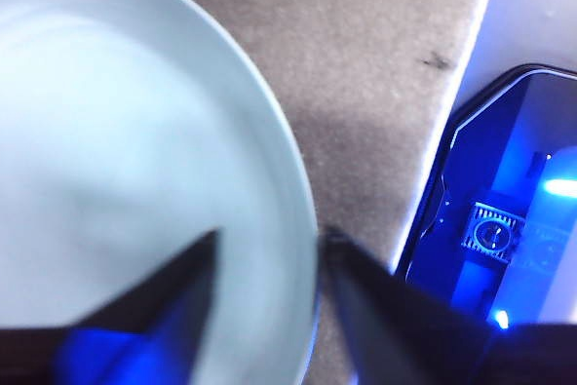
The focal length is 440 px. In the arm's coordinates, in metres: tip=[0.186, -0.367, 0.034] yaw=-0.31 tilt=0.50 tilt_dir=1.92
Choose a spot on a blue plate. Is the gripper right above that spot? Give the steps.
Blue plate: at (100, 171)
Where the gripper would land: (287, 233)
Offset right in the picture: about -0.071 m
Offset up in the picture: about 0.021 m
Picture right, in the arm's axes = (cos(yaw), sin(yaw)) = (cos(-0.31), sin(-0.31)) = (0.952, -0.305)
Picture up, in the arm's axes = (-sin(yaw), cos(yaw)) = (0.305, 0.952)
Move = offset right * picture right + offset up * picture up = -0.071 * (0.952, -0.305) + 0.021 * (0.305, 0.952) = (-0.061, 0.042) m
Target = tip + move = (0.186, -0.367) + (-0.061, 0.042) = (0.125, -0.325) m
Length of the move = sqrt((-0.061)^2 + 0.042^2) = 0.074 m
Lined up (within 0.02 m)? 0.074 >= 0.02, so no
